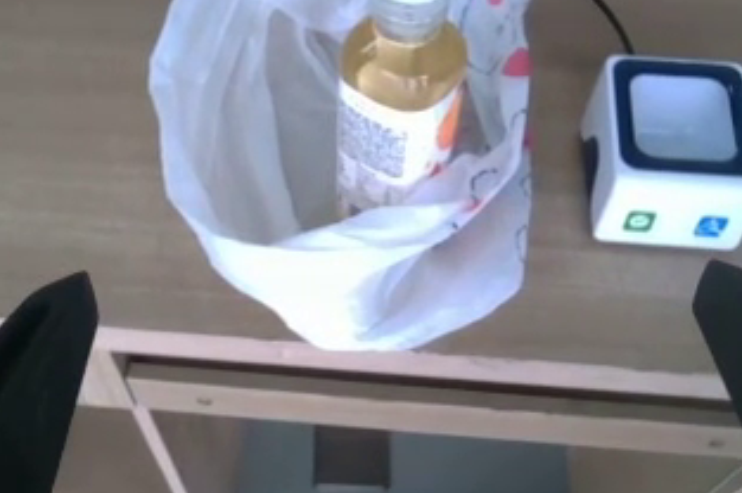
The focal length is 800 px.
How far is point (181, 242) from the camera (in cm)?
51.5
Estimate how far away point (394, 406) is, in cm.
56.0
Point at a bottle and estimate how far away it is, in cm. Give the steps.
Location: (406, 48)
Endpoints: (342, 84), (460, 92)
Size in pixels = sqrt((460 - 342)^2 + (92 - 84)^2) = 118 px
Real size: about 6.2 cm
Depth = focal length * real size / size in pixels = 800 * 6.2 / 118 = 42.0 cm
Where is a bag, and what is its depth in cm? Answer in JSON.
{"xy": [380, 278], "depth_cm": 43.1}
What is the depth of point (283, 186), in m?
0.518
